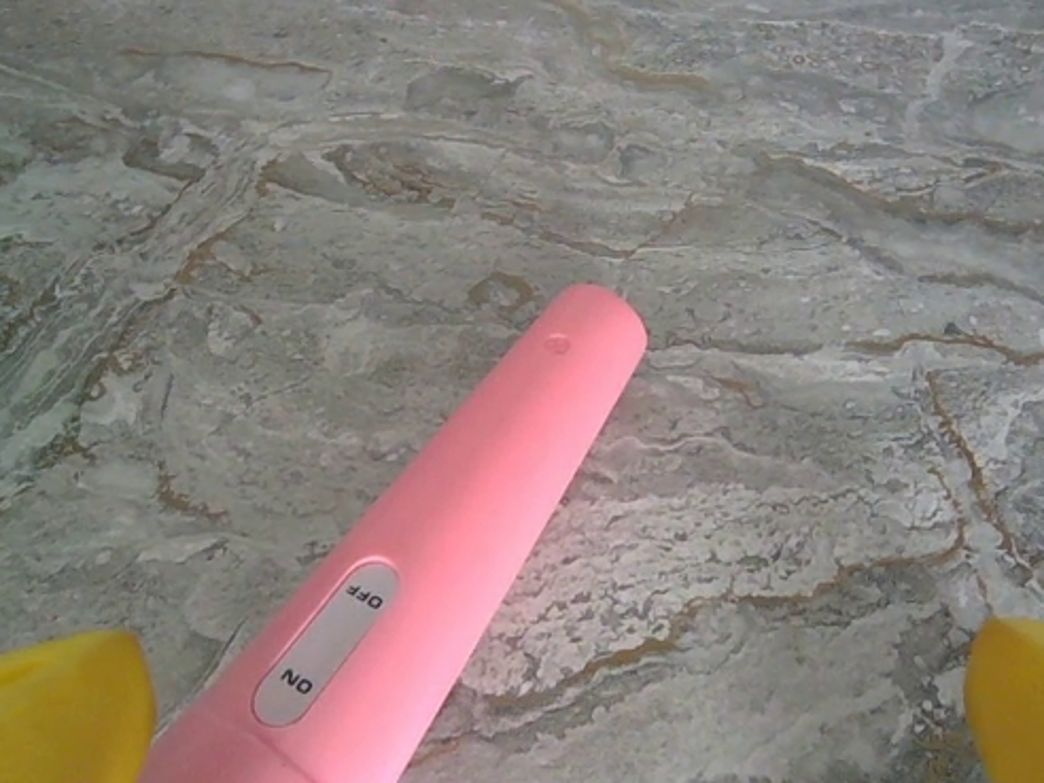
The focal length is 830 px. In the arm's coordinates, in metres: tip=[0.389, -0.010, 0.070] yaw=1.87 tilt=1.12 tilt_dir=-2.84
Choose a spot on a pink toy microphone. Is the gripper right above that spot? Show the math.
Pink toy microphone: at (279, 767)
Spot straight below the gripper: (563, 771)
Error right in the image ≈ -0.034 m
Error up in the image ≈ -0.008 m
Image right, in the arm's axes = (cos(yaw), sin(yaw)) = (cos(1.87), sin(1.87)) = (-0.295, 0.956)
Image up, in the arm's axes = (-sin(yaw), cos(yaw)) = (-0.956, -0.295)
Move = error right × image right + error up × image up = -0.034 × (-0.295, 0.956) + (-0.008) × (-0.956, -0.295) = (0.018, -0.030) m
Target = tip + move = (0.389, -0.010) + (0.018, -0.030) = (0.407, -0.040) m
Distance to move = √(0.018² + (-0.030)²) = 0.035 m
Lined up (within 0.02 m)? 0.035 ≥ 0.02, so no
